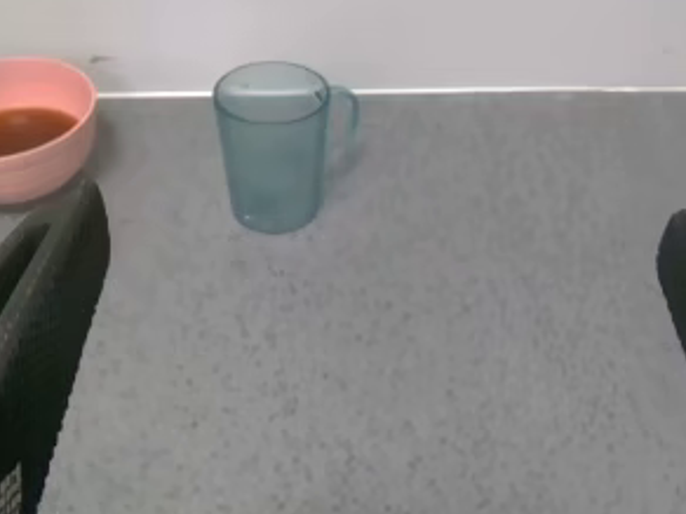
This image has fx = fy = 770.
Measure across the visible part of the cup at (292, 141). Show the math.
Physical size ≈ 12.5 cm
Opposite edges: (278, 63), (308, 224)
Size in the image = √((308 − 278)² + (224 − 63)²) = 164 px
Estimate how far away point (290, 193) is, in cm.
56.8
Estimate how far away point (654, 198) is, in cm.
63.4
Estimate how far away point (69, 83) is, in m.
0.64
